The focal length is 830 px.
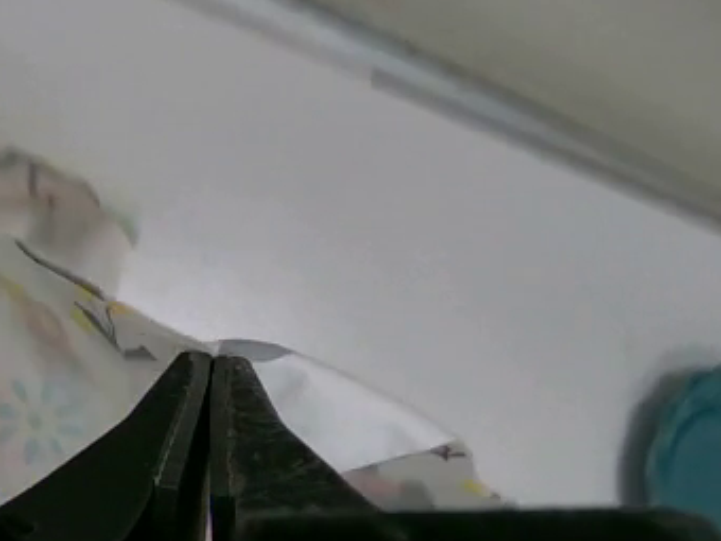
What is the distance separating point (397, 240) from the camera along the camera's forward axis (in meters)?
0.505

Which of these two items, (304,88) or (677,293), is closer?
(304,88)

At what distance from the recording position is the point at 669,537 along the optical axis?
1.41 inches

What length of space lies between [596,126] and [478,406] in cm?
24.0

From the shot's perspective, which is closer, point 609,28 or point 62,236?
point 62,236

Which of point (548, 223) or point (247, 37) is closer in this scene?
point (247, 37)

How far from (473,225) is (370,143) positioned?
9.2 centimetres

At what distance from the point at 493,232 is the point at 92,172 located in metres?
0.271

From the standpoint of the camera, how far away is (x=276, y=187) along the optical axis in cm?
45.6

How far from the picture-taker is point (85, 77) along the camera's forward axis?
39.4 centimetres

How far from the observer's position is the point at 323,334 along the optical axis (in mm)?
462

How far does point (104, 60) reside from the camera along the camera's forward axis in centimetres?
40.2

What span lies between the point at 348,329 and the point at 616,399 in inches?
9.28

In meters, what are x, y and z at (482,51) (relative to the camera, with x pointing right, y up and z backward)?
(0.077, 0.141, -0.552)

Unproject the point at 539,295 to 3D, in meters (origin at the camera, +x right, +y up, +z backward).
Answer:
(0.117, -0.017, -0.575)

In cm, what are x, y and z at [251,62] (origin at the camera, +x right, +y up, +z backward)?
(-6.1, 11.5, -45.6)

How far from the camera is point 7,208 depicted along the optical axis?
0.362 m

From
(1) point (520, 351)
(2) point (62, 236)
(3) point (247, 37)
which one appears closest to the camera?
(2) point (62, 236)

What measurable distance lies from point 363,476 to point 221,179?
17.7 cm

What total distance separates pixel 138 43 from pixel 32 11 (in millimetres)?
55

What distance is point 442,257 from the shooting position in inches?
20.67

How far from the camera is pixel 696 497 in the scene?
2.087ft

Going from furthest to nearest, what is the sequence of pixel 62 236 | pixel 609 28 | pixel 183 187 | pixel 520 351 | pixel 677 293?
pixel 677 293 → pixel 520 351 → pixel 609 28 → pixel 183 187 → pixel 62 236
